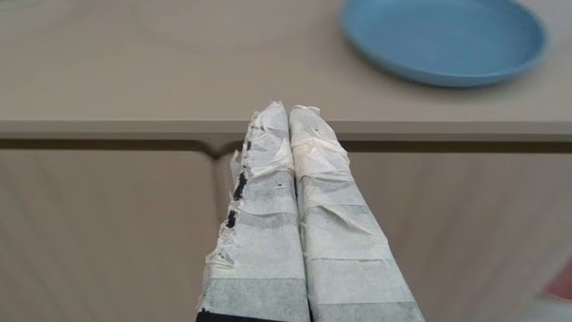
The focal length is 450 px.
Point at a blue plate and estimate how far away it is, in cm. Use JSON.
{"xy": [437, 29], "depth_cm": 48.9}
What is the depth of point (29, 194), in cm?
47.0
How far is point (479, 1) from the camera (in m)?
0.501
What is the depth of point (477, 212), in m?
0.472
